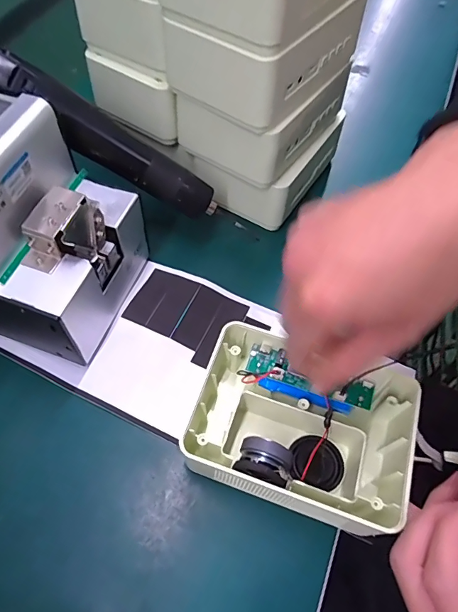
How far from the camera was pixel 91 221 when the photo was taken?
0.305m

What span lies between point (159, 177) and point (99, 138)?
0.057 metres

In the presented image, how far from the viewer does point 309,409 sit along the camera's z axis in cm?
29.5

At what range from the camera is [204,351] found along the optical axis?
13.87 inches

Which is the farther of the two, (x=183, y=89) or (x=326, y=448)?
(x=183, y=89)

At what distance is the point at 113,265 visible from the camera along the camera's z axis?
1.079ft

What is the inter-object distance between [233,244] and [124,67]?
0.599ft

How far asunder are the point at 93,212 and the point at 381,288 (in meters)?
0.208

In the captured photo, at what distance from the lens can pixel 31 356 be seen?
0.339 meters

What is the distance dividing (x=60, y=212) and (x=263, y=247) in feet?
0.661

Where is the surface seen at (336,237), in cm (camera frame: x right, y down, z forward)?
(5.3, -3.4, 21.7)

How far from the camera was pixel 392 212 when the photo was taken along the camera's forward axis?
0.207 meters

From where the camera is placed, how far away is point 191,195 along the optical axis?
1.229 feet

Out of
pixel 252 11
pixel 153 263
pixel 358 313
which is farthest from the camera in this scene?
pixel 153 263

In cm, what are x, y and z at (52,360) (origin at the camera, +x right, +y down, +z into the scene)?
(-14.7, 4.5, 33.8)

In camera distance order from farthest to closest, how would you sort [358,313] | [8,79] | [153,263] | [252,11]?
[153,263] > [8,79] > [252,11] > [358,313]

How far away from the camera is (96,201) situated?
330 mm

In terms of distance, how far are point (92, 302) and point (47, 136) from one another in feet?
0.450

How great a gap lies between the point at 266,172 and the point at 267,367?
164 millimetres

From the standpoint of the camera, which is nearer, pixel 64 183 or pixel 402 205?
pixel 402 205

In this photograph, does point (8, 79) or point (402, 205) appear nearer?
point (402, 205)

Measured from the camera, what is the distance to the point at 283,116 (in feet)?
1.100

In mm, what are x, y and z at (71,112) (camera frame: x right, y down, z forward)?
(-123, -148, 324)
